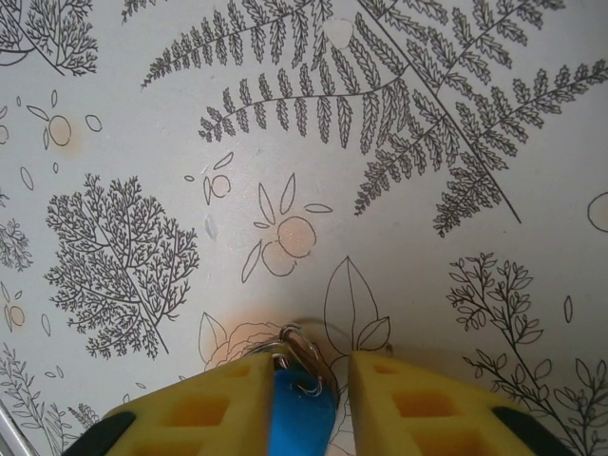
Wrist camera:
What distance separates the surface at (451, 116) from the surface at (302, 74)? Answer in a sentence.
distance from the surface at (451, 116) to the surface at (302, 74) is roughly 1.4 inches
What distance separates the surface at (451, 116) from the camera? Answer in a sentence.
In this image, the depth of the surface at (451, 116) is roughly 3.1 inches.
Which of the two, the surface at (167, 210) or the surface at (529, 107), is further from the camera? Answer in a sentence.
Of the surface at (167, 210) and the surface at (529, 107), the more remote from the camera is the surface at (167, 210).
